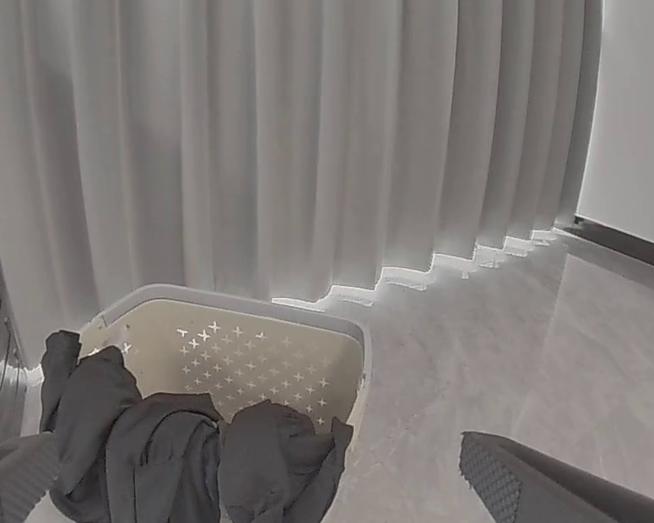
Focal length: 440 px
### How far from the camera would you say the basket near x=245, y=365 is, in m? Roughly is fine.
approximately 0.70 m

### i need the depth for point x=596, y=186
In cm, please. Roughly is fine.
approximately 189 cm

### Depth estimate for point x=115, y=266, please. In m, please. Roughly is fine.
approximately 0.97 m

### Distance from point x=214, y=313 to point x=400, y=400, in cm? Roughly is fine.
approximately 51 cm

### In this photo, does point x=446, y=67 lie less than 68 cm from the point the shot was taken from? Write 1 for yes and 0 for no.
0

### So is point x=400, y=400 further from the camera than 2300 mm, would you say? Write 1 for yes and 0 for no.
0

